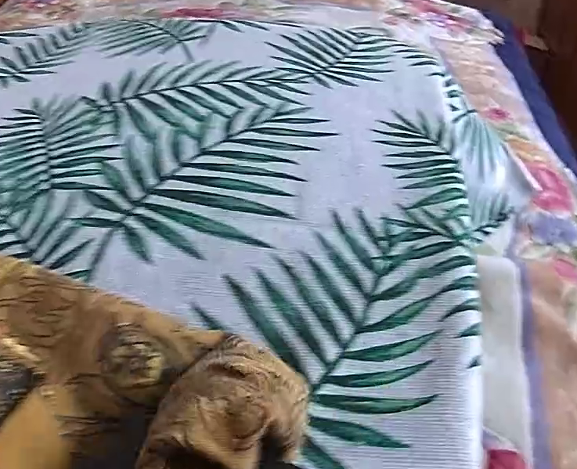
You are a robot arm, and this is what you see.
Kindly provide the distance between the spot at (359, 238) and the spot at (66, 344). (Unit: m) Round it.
0.10 metres.
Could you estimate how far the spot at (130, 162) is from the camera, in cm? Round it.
19 centimetres.
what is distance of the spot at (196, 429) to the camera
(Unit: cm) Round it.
8 centimetres.
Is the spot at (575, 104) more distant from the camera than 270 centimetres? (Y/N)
N.
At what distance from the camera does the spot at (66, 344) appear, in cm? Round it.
10 centimetres.
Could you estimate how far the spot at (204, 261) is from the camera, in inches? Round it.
6 inches.
